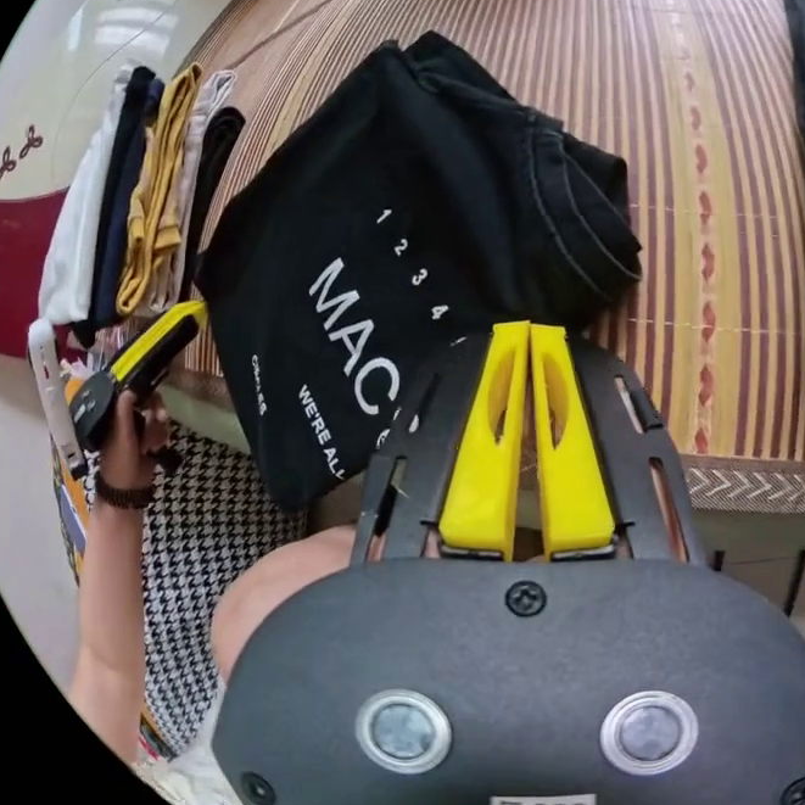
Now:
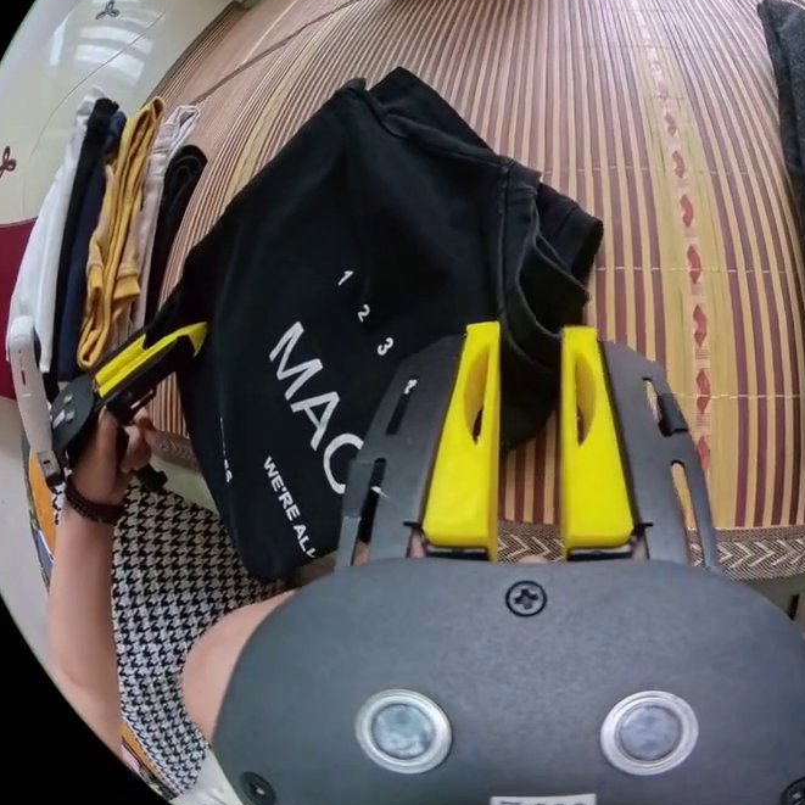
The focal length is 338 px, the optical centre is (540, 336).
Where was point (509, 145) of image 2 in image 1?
[536, 98]
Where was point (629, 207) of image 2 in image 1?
[646, 154]
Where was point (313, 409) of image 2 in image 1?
[350, 336]
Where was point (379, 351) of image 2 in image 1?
[413, 281]
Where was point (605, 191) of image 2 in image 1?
[625, 139]
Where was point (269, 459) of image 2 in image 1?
[304, 387]
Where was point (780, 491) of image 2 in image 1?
[779, 424]
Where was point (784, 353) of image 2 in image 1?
[788, 293]
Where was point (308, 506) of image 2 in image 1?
[340, 429]
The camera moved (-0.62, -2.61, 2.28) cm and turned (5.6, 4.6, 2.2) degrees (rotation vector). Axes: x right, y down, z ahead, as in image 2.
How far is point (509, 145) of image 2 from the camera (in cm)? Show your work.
Same point in image 1: (536, 98)
Lens distortion: too large to triangulate
Depth by eye: about 24.8 cm
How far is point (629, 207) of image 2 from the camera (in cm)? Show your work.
Same point in image 1: (646, 154)
Lens distortion: too large to triangulate
Depth by eye: about 22.1 cm
